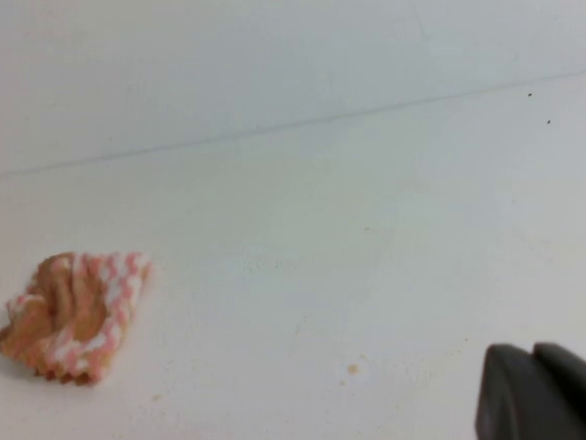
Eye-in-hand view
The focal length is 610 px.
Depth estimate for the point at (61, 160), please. 0.612 m
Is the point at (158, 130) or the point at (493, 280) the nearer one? The point at (493, 280)
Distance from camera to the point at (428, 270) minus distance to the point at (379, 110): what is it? -0.192 m
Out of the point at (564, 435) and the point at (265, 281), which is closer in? The point at (564, 435)
